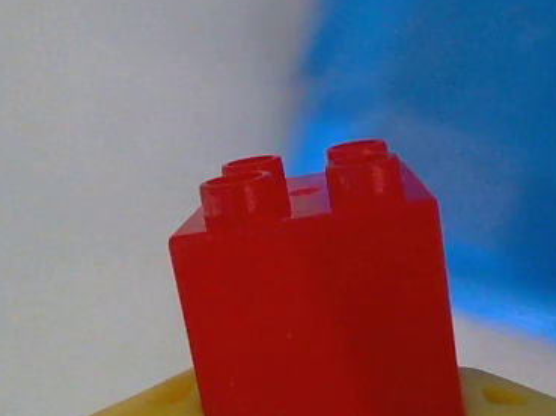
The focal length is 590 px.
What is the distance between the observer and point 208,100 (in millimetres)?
215

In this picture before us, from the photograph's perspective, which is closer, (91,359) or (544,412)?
(544,412)

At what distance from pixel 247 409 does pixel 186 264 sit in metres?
0.019

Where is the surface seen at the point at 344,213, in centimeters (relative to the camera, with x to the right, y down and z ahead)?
(0.8, 0.1, 7.0)

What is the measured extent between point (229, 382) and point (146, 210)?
147 mm

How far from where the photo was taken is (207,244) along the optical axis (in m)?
0.071

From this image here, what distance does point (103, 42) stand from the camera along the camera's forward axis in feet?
0.700

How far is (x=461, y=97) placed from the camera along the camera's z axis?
21.8cm

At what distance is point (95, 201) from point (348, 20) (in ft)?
0.369

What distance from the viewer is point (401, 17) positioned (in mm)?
217

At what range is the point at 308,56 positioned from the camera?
21.7 centimetres

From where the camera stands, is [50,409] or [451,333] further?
[50,409]

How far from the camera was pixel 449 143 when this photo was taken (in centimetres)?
21.8

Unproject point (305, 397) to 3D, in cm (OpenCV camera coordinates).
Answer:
(0.3, 2.3, 7.4)

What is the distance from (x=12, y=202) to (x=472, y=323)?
0.560 feet

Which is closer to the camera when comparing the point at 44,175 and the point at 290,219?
the point at 290,219

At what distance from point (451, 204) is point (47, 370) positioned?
154 mm

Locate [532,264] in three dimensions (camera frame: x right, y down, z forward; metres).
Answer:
(0.098, 0.022, 0.221)

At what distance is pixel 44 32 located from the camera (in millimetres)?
212

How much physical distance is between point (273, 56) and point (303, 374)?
162mm

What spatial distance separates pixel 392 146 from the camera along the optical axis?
217 millimetres
